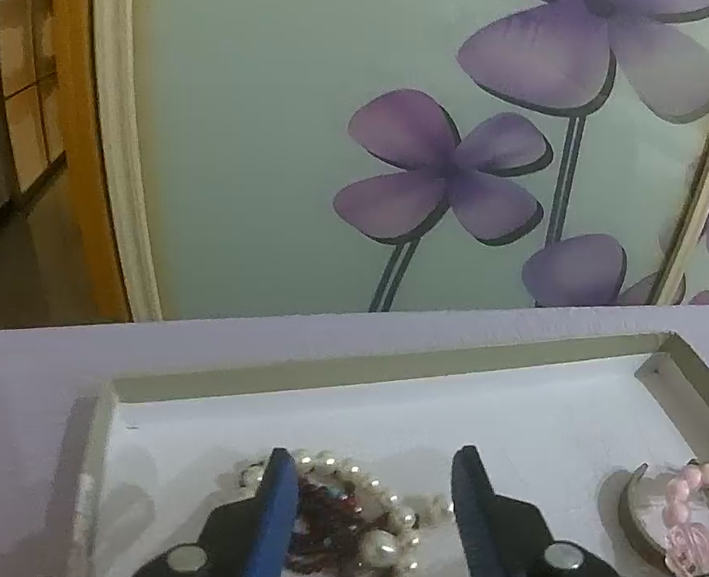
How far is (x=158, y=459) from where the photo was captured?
0.188 meters

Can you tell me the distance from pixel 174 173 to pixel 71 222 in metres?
1.867

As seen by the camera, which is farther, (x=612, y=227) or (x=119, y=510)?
(x=612, y=227)

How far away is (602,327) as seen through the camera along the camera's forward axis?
29.4cm

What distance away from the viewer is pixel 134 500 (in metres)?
0.171

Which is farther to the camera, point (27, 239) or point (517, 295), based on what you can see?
point (27, 239)

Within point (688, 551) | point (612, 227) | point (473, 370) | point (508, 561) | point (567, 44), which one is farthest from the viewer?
point (612, 227)

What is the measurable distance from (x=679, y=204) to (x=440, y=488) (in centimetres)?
71.6

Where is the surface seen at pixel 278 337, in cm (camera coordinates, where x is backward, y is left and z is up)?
(-26.5, 4.0, -2.6)

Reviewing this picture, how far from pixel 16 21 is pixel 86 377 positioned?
2.605 m

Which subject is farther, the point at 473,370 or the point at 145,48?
the point at 145,48

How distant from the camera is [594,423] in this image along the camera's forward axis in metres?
0.223

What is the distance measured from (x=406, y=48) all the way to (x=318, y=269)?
11.74 inches

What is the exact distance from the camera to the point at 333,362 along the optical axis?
0.218 m

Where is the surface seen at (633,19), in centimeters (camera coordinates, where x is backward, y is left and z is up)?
(-50.6, -34.5, 35.3)

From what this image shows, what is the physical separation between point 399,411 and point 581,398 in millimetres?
98

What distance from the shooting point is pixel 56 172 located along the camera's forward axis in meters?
2.557

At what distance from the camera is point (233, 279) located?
25.39 inches

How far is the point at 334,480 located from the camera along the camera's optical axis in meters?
0.181

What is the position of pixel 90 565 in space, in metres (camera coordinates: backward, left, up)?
(-0.132, 0.089, -0.089)

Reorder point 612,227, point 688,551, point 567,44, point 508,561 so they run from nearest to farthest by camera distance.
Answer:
point 508,561
point 688,551
point 567,44
point 612,227

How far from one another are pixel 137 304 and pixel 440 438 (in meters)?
0.520

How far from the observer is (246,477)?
18.1 centimetres
